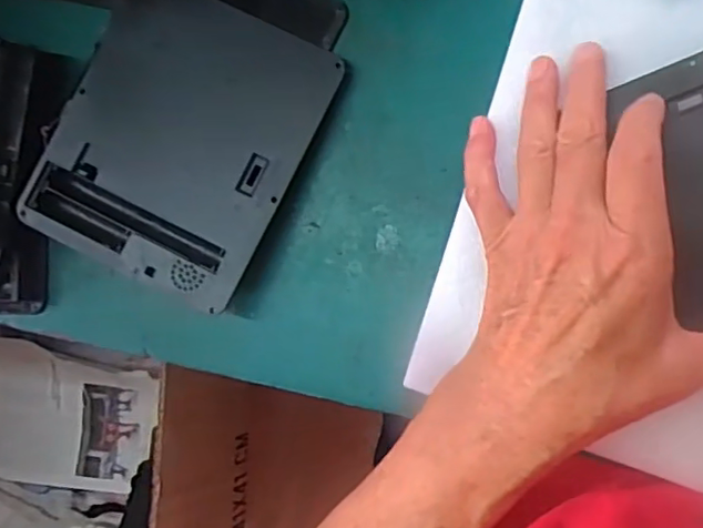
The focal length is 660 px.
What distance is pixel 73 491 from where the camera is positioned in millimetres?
937

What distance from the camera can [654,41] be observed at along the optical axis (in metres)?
0.269

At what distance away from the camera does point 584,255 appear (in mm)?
231

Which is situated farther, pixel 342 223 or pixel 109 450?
pixel 109 450

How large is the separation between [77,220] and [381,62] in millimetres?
163

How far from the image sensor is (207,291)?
12.35 inches

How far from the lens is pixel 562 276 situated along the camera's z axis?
236 mm

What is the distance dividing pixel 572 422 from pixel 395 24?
19.9 cm

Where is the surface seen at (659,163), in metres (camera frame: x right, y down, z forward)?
(0.112, -0.037, 0.229)

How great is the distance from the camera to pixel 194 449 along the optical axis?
485 mm

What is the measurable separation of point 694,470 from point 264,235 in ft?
0.726

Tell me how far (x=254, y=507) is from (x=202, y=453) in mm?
86

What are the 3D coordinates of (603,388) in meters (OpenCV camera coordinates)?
(0.092, 0.045, 0.230)

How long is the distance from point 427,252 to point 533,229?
0.064 m

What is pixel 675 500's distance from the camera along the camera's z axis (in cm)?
31.2

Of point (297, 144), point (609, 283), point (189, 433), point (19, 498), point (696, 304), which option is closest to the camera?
point (609, 283)

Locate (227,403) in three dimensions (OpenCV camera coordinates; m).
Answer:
(-0.092, 0.106, 0.519)

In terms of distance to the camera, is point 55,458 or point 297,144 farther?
point 55,458

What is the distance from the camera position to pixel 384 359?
310 millimetres

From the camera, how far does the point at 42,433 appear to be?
3.074 feet

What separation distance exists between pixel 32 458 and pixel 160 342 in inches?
28.23

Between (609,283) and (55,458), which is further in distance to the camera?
(55,458)

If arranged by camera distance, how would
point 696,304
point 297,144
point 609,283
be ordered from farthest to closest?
point 297,144, point 696,304, point 609,283
